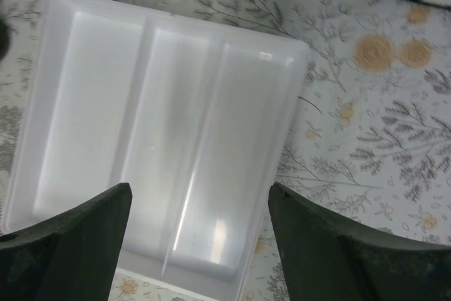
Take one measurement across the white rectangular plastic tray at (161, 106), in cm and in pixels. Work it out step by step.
Actual span ≈ 29.4 cm
Opposite edges: (126, 273), (180, 16)
Apparent span = √((180 − 126)² + (273 − 16)²) = 263 px
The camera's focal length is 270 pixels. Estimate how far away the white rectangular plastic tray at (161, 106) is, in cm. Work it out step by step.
Distance = focal length × actual span / apparent span = 270 × 29.4 / 263 = 30.2 cm
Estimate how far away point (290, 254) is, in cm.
11.2
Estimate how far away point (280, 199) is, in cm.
12.5
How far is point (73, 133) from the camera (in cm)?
32.3
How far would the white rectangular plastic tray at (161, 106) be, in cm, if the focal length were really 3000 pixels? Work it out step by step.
Distance = focal length × actual span / apparent span = 3000 × 29.4 / 263 = 335.4 cm
